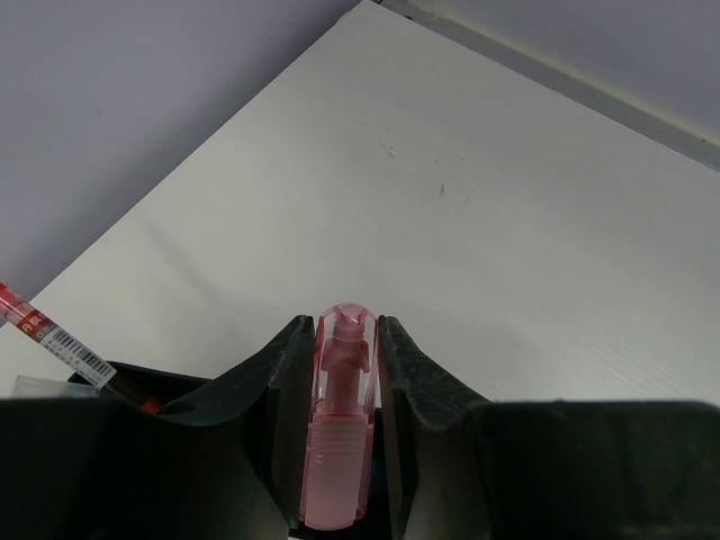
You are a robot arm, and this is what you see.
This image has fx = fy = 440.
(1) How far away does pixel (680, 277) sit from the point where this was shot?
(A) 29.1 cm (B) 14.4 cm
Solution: A
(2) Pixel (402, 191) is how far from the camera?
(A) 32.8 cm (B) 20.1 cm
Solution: A
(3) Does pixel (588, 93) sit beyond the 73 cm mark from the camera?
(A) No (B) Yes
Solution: A
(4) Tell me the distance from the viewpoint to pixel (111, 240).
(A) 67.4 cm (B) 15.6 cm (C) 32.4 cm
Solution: C
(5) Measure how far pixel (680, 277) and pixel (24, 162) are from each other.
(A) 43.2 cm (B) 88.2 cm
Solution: A
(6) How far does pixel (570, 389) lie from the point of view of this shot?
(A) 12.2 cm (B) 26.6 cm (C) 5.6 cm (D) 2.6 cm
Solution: B
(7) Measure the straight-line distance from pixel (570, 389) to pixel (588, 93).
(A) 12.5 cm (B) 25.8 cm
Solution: B
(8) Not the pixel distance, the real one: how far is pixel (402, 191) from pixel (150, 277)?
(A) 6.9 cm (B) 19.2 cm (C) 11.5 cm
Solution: B
